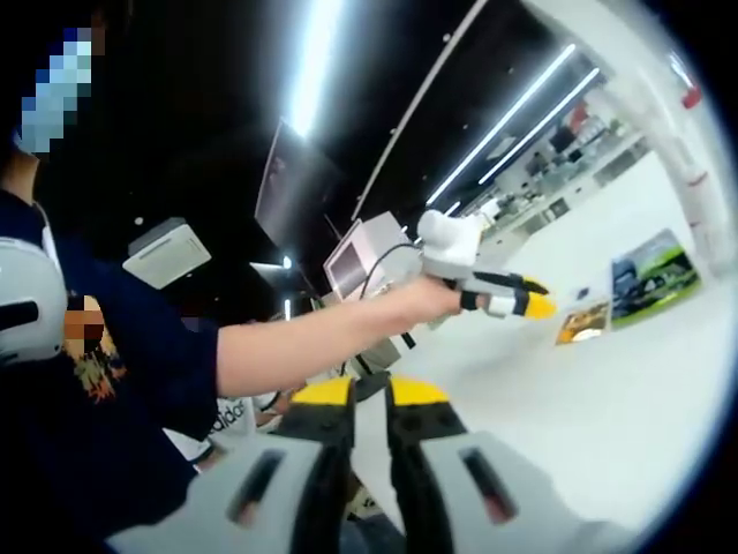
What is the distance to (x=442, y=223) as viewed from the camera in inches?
9.85

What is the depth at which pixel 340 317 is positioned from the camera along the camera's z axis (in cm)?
28.8

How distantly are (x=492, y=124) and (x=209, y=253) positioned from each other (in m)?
4.992

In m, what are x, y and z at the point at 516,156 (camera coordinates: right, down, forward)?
(2.928, -2.323, 3.728)

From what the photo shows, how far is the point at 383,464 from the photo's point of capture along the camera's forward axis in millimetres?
197

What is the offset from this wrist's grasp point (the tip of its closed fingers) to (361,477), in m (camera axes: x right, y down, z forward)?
(-0.018, 0.160, 0.061)

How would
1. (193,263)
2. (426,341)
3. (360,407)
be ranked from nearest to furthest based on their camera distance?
(360,407) < (426,341) < (193,263)

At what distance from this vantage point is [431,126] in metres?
3.064

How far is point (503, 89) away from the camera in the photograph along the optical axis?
100.75 inches

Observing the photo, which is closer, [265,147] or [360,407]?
[360,407]

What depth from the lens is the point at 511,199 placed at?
12.897 ft

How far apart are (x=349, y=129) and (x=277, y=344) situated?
2935mm

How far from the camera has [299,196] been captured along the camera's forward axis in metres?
0.828

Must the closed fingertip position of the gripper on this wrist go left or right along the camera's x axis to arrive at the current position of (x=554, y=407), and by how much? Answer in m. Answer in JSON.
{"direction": "right", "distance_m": 0.136}

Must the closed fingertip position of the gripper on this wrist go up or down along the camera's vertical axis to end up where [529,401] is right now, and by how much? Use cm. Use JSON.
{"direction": "down", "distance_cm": 5.8}

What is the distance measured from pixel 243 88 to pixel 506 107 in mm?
4083

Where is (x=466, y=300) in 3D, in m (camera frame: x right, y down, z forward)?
(0.116, 0.032, 0.267)

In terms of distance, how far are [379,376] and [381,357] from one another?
1.630 m

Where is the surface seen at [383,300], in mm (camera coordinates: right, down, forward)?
(19, 33, 293)

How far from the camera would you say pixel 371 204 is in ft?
14.557

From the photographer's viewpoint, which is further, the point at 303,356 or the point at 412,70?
the point at 412,70

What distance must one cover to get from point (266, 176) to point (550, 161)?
4.722 meters

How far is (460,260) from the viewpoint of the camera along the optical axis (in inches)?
10.09

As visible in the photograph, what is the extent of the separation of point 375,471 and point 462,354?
9.57 inches

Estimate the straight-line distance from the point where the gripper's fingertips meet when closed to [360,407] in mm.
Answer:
337

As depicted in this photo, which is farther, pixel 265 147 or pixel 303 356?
pixel 265 147

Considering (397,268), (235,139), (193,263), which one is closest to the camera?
(235,139)
